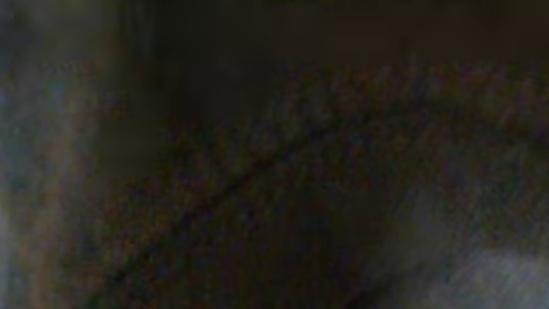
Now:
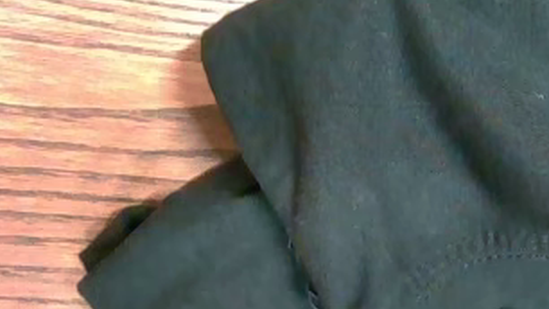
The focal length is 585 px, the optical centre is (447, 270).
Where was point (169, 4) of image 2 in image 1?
out of view
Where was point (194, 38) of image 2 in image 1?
out of view
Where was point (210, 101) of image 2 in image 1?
out of view
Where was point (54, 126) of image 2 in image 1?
out of view
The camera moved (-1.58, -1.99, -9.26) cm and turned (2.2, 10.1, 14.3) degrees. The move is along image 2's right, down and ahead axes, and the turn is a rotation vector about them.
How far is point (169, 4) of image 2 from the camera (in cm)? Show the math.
Match in image 1: out of view, so can't triangulate
Depth by eye: about 16.5 cm
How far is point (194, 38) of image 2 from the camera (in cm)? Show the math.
Match in image 1: out of view, so can't triangulate
Depth by eye: about 16.9 cm
